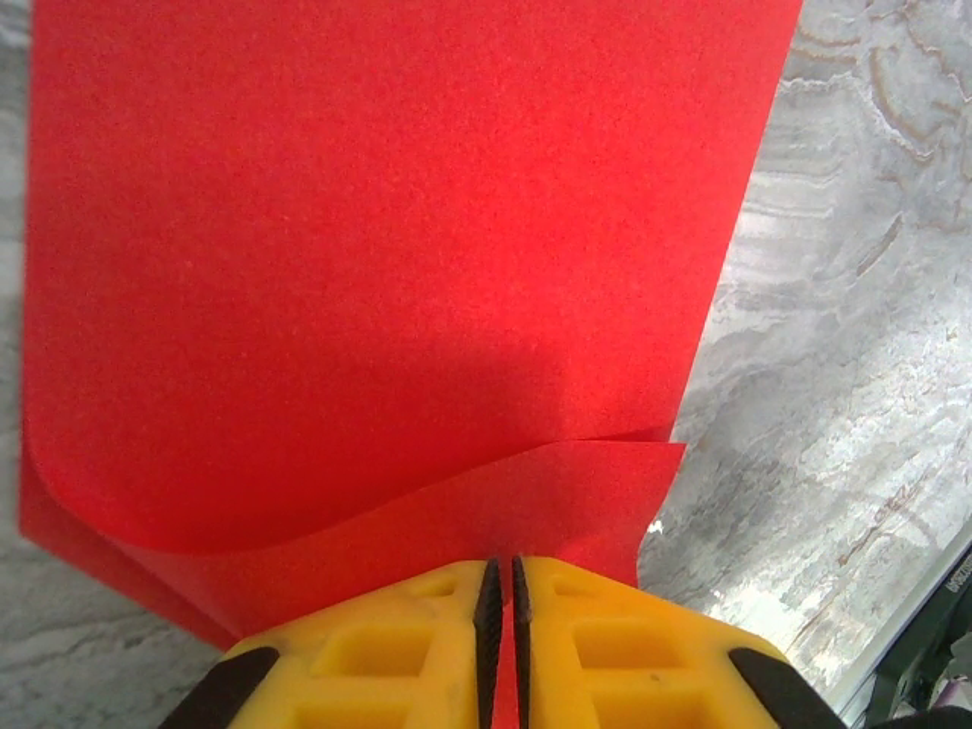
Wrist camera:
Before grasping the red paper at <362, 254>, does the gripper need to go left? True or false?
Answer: true
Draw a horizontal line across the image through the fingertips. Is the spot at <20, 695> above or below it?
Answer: below
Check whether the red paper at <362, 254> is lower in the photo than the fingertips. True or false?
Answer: false
